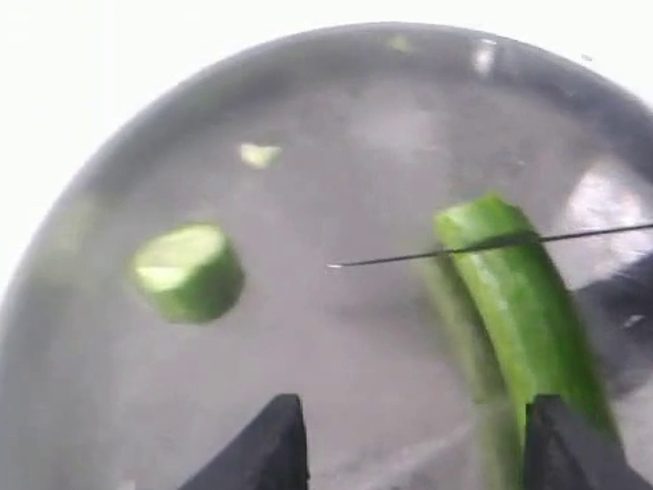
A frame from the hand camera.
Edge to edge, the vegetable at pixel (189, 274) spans 0.026m.
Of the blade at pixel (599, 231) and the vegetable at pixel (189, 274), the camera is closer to the vegetable.
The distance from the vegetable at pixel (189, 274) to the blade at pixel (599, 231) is 0.135m.
